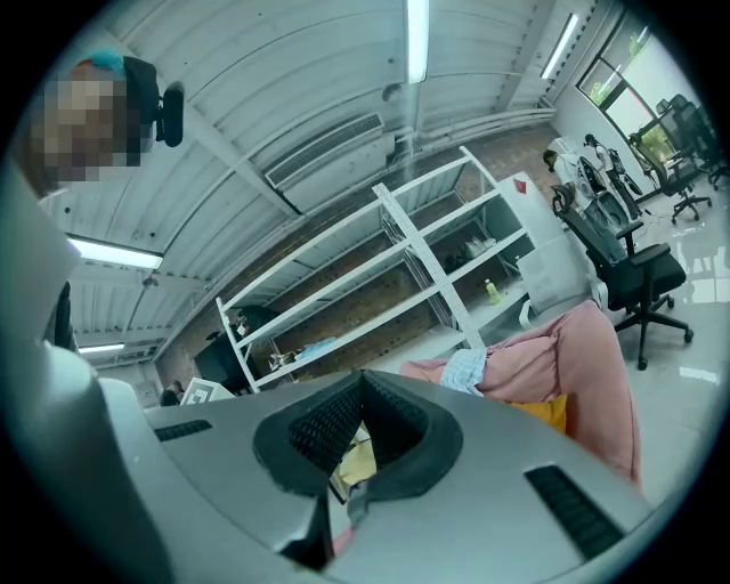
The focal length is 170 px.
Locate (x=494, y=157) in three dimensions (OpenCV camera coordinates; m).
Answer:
(1.942, -2.001, 1.875)

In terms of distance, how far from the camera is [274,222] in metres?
2.150

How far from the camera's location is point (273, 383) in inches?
64.28

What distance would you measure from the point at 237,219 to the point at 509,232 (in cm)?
310.1

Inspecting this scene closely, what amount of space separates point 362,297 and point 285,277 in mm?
875

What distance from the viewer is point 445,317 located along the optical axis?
1746mm

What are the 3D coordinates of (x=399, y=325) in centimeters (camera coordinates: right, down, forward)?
(37.7, 40.6, 190.4)

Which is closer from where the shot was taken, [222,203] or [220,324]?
[222,203]

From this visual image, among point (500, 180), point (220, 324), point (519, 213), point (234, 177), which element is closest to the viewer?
point (519, 213)

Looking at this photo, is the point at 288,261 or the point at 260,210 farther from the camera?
the point at 260,210

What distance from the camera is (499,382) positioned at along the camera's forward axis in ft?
1.125

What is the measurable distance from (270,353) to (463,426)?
250.2cm

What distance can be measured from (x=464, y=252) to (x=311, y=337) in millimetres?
1914

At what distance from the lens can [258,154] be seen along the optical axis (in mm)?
1259

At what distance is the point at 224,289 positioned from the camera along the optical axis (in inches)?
90.34

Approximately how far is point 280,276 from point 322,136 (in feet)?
4.733

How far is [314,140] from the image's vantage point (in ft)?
4.240

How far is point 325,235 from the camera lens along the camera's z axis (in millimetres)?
1388

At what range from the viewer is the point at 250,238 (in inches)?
87.41

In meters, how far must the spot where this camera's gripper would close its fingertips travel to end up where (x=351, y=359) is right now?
2.015

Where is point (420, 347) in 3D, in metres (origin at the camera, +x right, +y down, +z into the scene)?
(0.503, 0.539, 1.529)

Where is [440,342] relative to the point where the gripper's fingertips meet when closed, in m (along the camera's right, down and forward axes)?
(0.629, 0.391, 1.238)

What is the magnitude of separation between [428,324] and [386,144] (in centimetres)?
207.3

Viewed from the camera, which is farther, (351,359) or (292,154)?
(351,359)

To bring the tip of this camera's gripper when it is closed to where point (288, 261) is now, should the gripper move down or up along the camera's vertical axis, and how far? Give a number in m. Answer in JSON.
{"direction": "up", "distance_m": 0.298}

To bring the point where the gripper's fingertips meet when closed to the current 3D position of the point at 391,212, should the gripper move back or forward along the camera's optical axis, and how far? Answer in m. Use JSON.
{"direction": "forward", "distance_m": 1.222}

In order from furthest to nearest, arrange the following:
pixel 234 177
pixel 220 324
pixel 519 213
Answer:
pixel 220 324
pixel 234 177
pixel 519 213
